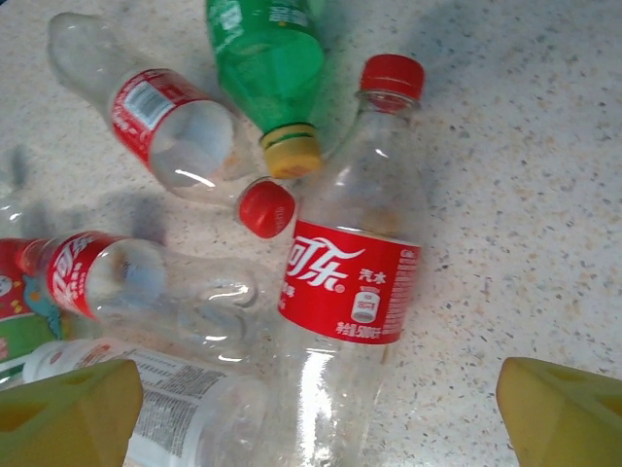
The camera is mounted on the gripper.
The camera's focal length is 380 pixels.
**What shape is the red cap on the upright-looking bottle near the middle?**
Round, like a short cylinder.

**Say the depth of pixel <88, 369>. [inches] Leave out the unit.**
3.3

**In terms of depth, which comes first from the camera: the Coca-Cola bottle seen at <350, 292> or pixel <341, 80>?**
Coca-Cola bottle seen at <350, 292>

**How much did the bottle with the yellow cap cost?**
The photo doesn't show what that bottle cost, so I can't tell.

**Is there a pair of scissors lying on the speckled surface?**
No, there are no scissors.

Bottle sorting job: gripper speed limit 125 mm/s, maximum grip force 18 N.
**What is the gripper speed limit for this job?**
The gripper speed limit is 125 mm/s.

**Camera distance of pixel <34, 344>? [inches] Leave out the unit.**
12.0

